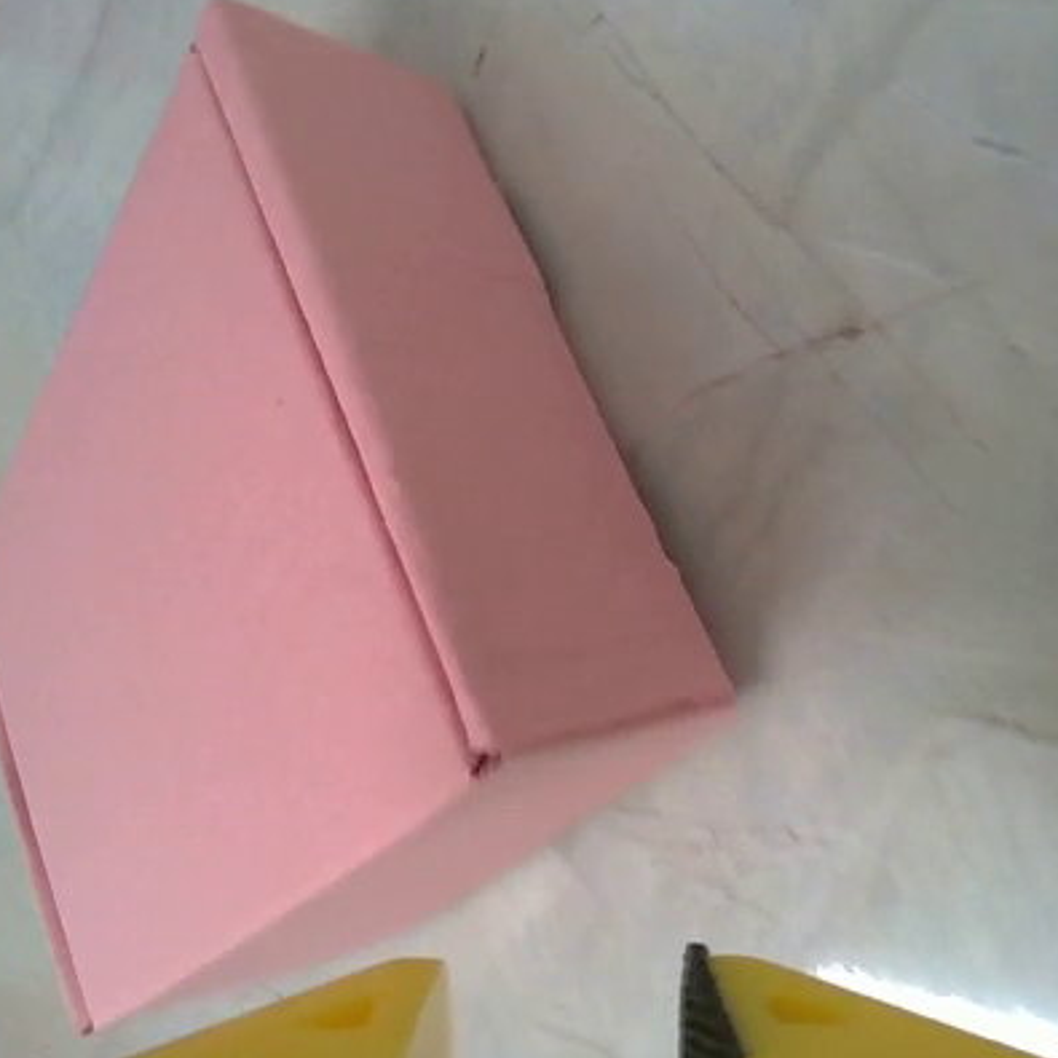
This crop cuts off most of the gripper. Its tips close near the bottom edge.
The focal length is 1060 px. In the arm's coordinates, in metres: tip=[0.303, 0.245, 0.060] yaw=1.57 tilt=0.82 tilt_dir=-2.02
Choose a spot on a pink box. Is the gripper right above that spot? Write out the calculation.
Pink box: pixel (325, 531)
Going straight down, the gripper lands at: (859, 855)
Offset right in the image: about -0.043 m
Offset up in the image: about 0.041 m
Image right, in the arm's axes = (cos(yaw), sin(yaw)) = (cos(1.57), sin(1.57)) = (0.001, 1.000)
Image up, in the arm's axes = (-sin(yaw), cos(yaw)) = (-1.000, 0.001)
Move = offset right * image right + offset up * image up = -0.043 * (0.001, 1.000) + 0.041 * (-1.000, 0.001) = (-0.041, -0.043) m
Target = tip + move = (0.303, 0.245) + (-0.041, -0.043) = (0.262, 0.202) m
Distance to move = sqrt((-0.041)^2 + (-0.043)^2) = 0.059 m
Lined up (within 0.02 m)? 0.059 >= 0.02, so no
